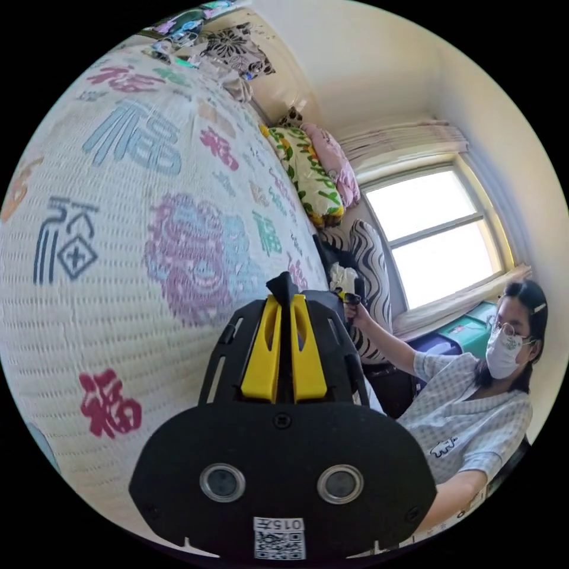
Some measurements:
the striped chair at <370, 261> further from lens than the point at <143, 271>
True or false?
true
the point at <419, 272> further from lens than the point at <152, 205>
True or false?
true
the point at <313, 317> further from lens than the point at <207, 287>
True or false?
false
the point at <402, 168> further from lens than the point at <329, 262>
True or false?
true
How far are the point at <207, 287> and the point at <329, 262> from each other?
~80.4 centimeters
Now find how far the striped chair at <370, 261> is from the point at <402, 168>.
Close to 145.9 centimeters.
